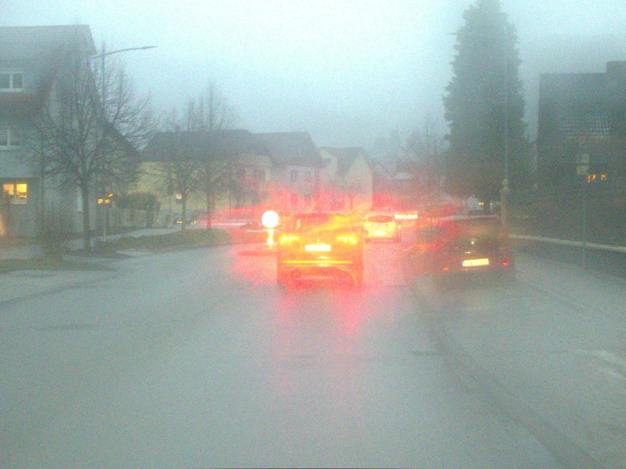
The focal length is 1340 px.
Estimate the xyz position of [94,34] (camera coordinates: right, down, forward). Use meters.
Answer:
(-7.93, -7.21, 48.53)

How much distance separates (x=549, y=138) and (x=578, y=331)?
3061cm

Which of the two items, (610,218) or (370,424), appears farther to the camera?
(610,218)

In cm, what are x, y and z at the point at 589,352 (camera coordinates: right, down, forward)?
(307, 131, 1494)

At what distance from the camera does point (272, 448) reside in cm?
889

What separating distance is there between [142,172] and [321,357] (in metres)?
33.5

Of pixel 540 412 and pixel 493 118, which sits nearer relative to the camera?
pixel 540 412

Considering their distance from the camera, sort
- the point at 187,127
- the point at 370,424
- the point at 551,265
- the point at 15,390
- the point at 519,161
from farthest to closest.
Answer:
the point at 187,127 → the point at 519,161 → the point at 551,265 → the point at 15,390 → the point at 370,424

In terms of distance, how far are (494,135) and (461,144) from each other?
2846mm

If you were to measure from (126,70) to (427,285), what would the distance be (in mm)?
25553

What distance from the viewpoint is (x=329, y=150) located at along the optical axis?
48347 mm

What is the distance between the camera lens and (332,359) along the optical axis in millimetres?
14715

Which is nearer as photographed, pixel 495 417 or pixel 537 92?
pixel 495 417

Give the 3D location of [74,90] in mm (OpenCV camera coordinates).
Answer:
(-8599, -5177, 48358)

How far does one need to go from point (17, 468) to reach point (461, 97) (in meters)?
53.5

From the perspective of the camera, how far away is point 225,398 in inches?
445

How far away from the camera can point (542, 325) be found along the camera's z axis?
19308mm

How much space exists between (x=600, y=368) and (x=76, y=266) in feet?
83.5

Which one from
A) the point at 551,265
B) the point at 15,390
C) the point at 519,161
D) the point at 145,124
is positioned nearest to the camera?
the point at 15,390

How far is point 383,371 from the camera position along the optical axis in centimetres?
1371

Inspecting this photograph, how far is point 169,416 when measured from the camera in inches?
401

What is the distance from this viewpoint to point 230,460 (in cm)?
845

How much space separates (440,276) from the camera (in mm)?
26656
